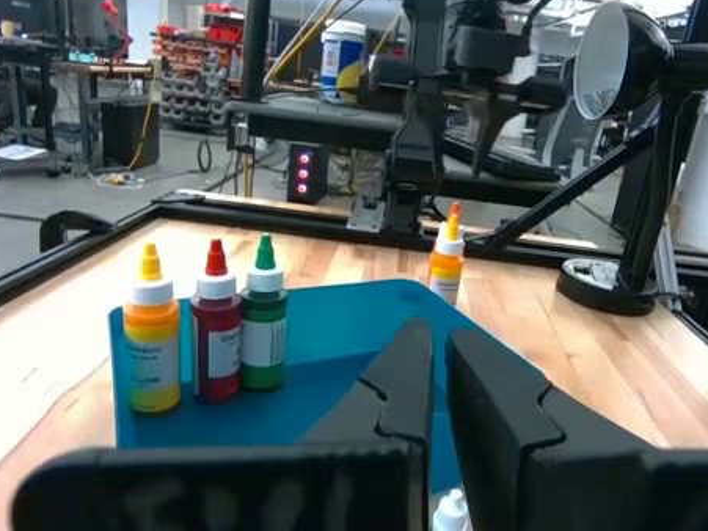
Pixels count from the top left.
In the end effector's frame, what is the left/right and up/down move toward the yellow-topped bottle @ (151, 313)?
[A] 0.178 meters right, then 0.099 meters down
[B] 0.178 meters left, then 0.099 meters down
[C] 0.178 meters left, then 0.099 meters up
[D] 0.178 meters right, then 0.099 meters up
B

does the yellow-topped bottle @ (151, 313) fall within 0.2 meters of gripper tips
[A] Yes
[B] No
B

